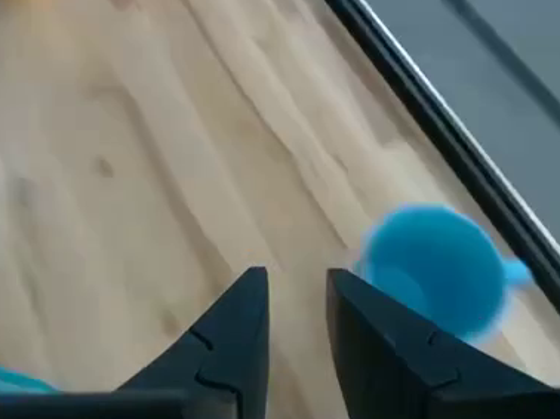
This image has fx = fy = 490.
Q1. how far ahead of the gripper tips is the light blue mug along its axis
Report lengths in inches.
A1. 8.0

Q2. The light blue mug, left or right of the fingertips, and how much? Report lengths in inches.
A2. right: 4.1

